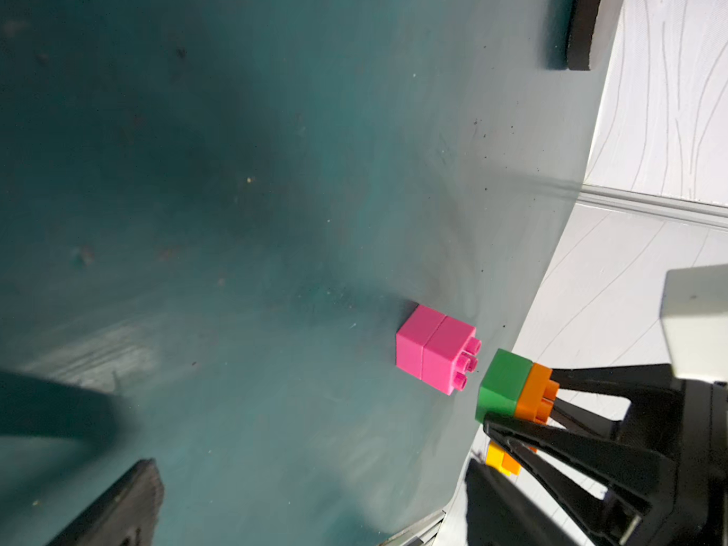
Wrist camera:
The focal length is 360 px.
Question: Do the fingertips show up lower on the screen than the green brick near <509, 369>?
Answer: Yes.

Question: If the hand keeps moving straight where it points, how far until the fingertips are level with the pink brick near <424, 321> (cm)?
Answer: 12.2 cm.

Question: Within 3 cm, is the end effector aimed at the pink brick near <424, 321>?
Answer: No.

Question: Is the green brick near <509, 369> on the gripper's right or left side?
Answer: Right.

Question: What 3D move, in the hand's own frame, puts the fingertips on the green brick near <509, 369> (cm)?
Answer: Right: 11.0 cm, down: 4.6 cm and forward: 9.7 cm.

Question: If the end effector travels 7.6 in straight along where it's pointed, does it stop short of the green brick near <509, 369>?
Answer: No.

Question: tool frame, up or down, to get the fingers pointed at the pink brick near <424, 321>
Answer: Down.

